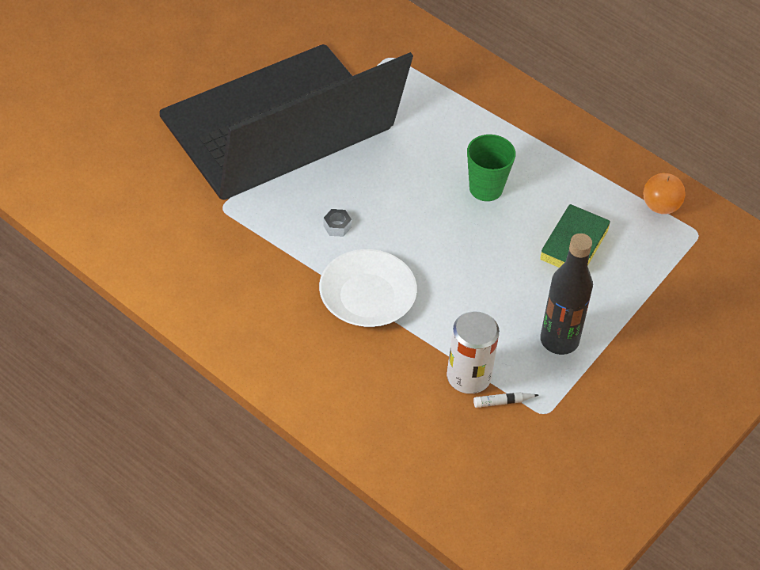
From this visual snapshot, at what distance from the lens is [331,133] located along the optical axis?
105.42 inches

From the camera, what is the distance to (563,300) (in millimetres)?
2419

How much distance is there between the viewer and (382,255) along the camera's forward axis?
259.1 centimetres

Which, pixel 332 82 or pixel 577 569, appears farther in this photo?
pixel 332 82

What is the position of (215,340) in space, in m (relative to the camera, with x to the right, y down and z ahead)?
(-0.245, 0.082, 2.507)

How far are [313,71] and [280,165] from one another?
242 mm

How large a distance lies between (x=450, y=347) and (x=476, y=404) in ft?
0.31

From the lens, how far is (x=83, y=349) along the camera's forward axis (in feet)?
11.79

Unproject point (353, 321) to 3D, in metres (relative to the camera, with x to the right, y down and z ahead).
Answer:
(-0.040, 0.054, 2.515)

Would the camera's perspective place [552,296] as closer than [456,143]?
Yes

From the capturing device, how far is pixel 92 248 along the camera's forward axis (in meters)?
2.60

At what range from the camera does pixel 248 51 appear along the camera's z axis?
9.450 ft

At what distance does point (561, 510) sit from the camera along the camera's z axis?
2355 millimetres

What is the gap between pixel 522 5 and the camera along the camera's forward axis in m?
4.31

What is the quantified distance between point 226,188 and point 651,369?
2.341 feet

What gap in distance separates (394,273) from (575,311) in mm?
305

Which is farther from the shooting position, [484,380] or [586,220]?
[586,220]
